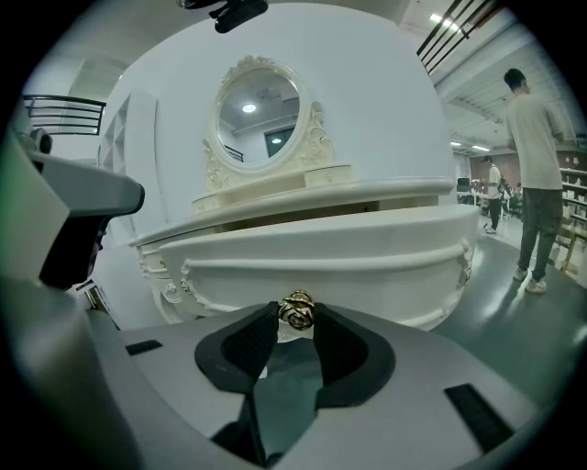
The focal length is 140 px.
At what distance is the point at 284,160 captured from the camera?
0.557m

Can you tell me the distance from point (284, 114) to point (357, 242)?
747 mm

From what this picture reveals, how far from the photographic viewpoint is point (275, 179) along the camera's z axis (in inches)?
19.58

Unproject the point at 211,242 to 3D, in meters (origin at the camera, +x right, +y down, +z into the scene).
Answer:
(-0.080, 0.006, 0.119)

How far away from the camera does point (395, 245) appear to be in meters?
0.088

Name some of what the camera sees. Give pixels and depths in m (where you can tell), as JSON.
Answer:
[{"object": "brass rose-shaped knob", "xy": [297, 309], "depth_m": 0.097}, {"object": "oval mirror", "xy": [256, 109]}, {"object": "person", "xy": [537, 173]}]

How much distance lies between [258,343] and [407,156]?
819 millimetres

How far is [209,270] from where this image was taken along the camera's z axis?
4.94 inches

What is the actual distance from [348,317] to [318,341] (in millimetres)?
34

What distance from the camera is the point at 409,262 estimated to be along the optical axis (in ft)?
0.280

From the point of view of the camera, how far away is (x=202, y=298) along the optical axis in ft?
0.454

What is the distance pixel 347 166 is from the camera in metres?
0.432

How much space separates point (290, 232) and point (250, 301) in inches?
3.11

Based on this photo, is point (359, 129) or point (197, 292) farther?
point (359, 129)

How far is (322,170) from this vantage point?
442 millimetres

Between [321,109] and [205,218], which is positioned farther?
[321,109]

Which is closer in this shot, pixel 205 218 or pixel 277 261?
pixel 277 261

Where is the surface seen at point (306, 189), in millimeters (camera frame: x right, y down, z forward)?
(16, -68, 194)
